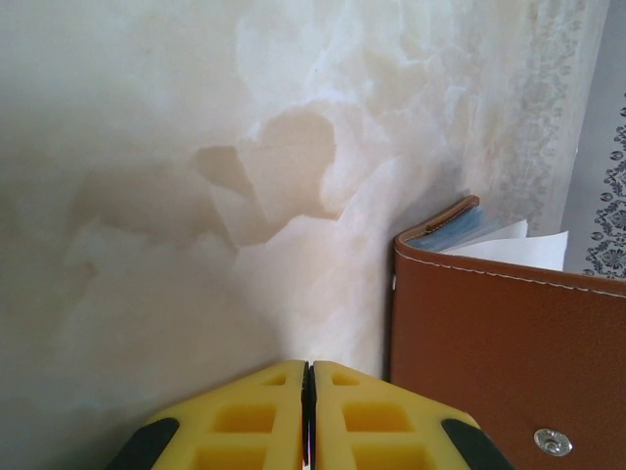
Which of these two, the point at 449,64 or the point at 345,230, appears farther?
the point at 449,64

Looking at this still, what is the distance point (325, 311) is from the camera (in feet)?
0.346

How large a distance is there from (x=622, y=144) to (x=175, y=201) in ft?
2.210

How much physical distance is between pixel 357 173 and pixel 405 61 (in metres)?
0.039

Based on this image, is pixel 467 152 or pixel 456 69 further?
pixel 467 152

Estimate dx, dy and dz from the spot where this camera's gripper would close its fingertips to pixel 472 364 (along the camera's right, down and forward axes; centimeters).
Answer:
(5.0, 0.4, 2.2)

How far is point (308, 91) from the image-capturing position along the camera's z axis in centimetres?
8.3

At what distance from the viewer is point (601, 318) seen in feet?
0.300

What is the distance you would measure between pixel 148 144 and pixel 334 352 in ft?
0.262

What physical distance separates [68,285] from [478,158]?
0.182 m

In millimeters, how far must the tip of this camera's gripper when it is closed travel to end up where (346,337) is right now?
27

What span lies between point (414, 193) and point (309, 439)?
87mm

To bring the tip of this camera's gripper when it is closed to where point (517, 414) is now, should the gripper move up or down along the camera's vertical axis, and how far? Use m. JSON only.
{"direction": "down", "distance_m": 0.017}

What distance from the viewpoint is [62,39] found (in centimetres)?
4.7

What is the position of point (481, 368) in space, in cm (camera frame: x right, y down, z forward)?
(5.2, 3.9, 11.4)

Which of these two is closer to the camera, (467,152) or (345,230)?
(345,230)

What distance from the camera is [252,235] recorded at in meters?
0.079

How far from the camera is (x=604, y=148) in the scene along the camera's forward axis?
544 millimetres

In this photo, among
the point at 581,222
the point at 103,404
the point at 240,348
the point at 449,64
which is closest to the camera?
the point at 103,404

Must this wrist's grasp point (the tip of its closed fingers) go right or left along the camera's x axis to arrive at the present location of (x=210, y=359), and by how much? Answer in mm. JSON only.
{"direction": "left", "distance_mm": 20}

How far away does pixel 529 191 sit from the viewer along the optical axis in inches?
12.08

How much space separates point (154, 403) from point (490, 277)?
87 mm

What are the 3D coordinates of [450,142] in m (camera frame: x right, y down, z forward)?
(0.057, -0.038, 0.153)

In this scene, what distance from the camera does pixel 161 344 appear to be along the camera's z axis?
6.7 centimetres

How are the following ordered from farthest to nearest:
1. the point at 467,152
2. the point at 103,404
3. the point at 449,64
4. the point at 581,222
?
the point at 581,222 → the point at 467,152 → the point at 449,64 → the point at 103,404

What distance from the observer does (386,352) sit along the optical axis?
144mm

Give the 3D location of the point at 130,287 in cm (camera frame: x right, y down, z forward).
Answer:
(-2.8, 0.8, 6.0)
